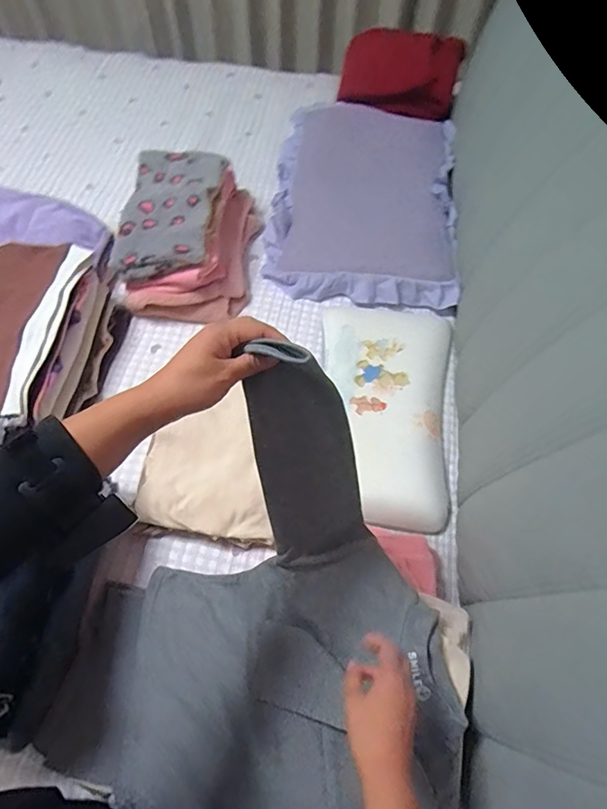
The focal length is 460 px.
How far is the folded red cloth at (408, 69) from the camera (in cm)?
142.1
